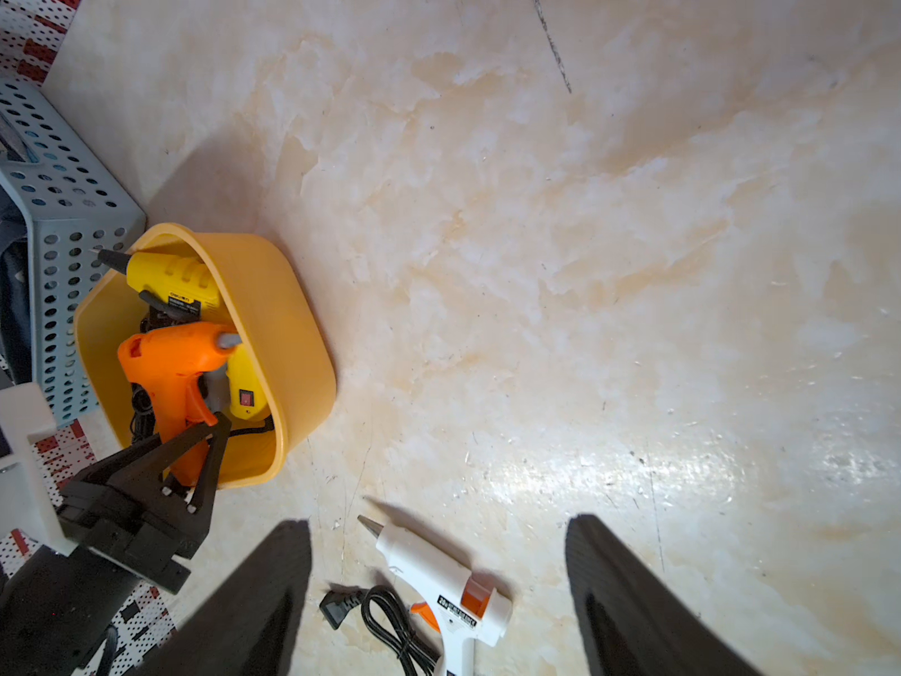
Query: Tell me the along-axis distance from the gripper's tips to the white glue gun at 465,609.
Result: 9.2 centimeters.
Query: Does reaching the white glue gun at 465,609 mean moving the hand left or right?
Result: Right.
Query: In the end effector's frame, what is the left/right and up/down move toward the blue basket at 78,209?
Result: Left: 28.4 centimeters, then up: 3.6 centimeters.
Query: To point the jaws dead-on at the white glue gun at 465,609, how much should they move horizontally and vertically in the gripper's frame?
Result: Right: 2.2 centimeters, then down: 18.7 centimeters.
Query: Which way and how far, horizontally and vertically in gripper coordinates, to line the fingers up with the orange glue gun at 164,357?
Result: Left: 18.3 centimeters, then down: 4.1 centimeters.
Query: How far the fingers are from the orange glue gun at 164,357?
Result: 24.6 centimeters.
